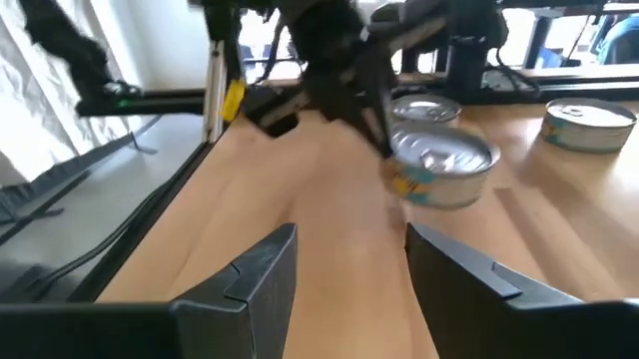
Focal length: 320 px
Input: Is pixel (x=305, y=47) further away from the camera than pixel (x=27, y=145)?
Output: No
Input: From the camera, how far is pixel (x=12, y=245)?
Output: About 1.436 metres
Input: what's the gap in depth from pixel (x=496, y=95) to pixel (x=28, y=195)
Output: About 1.224 metres
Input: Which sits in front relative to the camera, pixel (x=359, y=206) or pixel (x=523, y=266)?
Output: Pixel (x=523, y=266)
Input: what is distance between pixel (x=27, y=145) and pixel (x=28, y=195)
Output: About 0.270 metres
